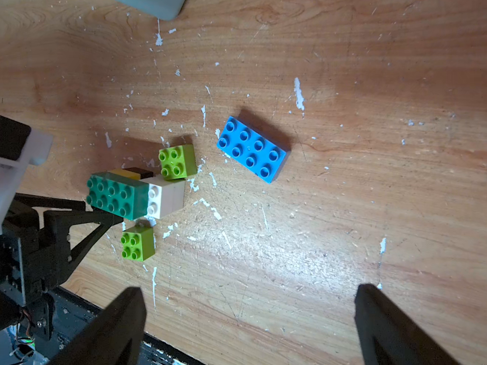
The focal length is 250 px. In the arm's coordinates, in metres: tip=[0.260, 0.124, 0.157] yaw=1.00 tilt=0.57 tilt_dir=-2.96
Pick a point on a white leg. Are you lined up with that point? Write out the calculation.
White leg: pixel (169, 196)
Going straight down, the gripper lands at: (314, 208)
Gap right in the image ≈ -0.147 m
Gap up in the image ≈ 0.002 m
Image right, in the arm's axes = (cos(yaw), sin(yaw)) = (cos(1.00), sin(1.00)) = (0.540, 0.841)
Image up, in the arm's axes = (-sin(yaw), cos(yaw)) = (-0.841, 0.540)
Move = gap right × image right + gap up × image up = -0.147 × (0.540, 0.841) + 0.002 × (-0.841, 0.540) = (-0.081, -0.123) m
Goal = tip + move = (0.260, 0.124) + (-0.081, -0.123) = (0.179, 0.001) m
Distance to move = √((-0.081)² + (-0.123)²) = 0.147 m
Lined up (within 0.02 m)? 0.147 ≥ 0.02, so no
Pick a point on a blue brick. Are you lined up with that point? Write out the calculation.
Blue brick: pixel (252, 148)
Going straight down, the gripper lands at: (314, 208)
Gap right in the image ≈ -0.053 m
Gap up in the image ≈ 0.051 m
Image right, in the arm's axes = (cos(yaw), sin(yaw)) = (cos(1.00), sin(1.00)) = (0.540, 0.841)
Image up, in the arm's axes = (-sin(yaw), cos(yaw)) = (-0.841, 0.540)
Move = gap right × image right + gap up × image up = -0.053 × (0.540, 0.841) + 0.051 × (-0.841, 0.540) = (-0.072, -0.017) m
Goal = tip + move = (0.260, 0.124) + (-0.072, -0.017) = (0.188, 0.107) m
Distance to move = √((-0.072)² + (-0.017)²) = 0.074 m
Lined up (within 0.02 m)? 0.074 ≥ 0.02, so no
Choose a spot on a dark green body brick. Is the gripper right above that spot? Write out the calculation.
Dark green body brick: pixel (115, 193)
Going straight down, the gripper lands at: (314, 208)
Gap right in the image ≈ -0.185 m
Gap up in the image ≈ 0.008 m
Image right, in the arm's axes = (cos(yaw), sin(yaw)) = (cos(1.00), sin(1.00)) = (0.540, 0.841)
Image up, in the arm's axes = (-sin(yaw), cos(yaw)) = (-0.841, 0.540)
Move = gap right × image right + gap up × image up = -0.185 × (0.540, 0.841) + 0.008 × (-0.841, 0.540) = (-0.107, -0.151) m
Goal = tip + move = (0.260, 0.124) + (-0.107, -0.151) = (0.153, -0.027) m
Distance to move = √((-0.107)² + (-0.151)²) = 0.185 m
Lined up (within 0.02 m)? 0.185 ≥ 0.02, so no
